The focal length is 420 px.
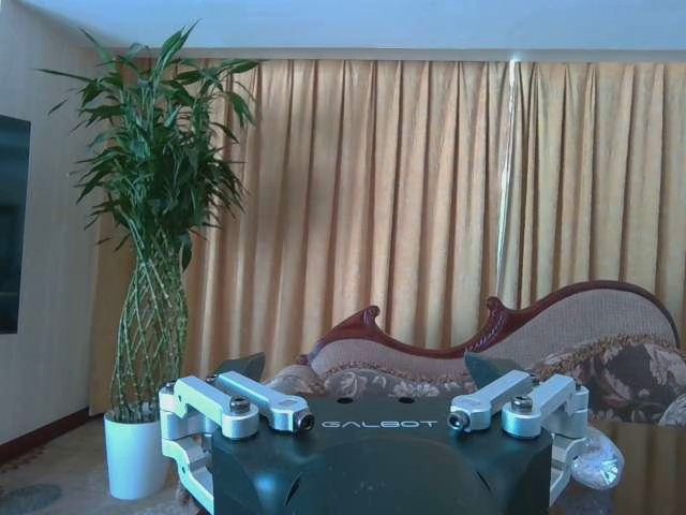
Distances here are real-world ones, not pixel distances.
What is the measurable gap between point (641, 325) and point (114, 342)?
113.20 inches

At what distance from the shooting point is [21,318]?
2180mm

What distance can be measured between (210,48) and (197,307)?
1.571 metres

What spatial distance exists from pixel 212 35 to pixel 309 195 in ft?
3.381

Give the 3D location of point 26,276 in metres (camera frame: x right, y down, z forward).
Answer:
(-1.671, 0.068, 2.195)

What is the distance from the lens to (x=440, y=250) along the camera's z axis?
2499 mm

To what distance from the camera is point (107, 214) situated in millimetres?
2660

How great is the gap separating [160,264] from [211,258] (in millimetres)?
695

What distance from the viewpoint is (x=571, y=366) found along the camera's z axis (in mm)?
1657

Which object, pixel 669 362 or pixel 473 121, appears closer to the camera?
pixel 669 362

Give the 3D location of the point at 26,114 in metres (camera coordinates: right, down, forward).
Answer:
(-1.635, -0.765, 2.149)

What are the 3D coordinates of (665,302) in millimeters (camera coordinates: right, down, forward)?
(1836, 222, 2400)

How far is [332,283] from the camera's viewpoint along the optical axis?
103.08 inches

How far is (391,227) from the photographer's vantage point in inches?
100.39

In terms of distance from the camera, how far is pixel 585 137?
8.120 feet

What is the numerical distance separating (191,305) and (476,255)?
1767 millimetres

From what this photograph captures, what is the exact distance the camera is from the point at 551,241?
8.145ft

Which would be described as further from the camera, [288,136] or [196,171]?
[288,136]

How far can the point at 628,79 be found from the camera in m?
2.461

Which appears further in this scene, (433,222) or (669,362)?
(433,222)

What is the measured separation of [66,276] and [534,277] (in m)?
2.755
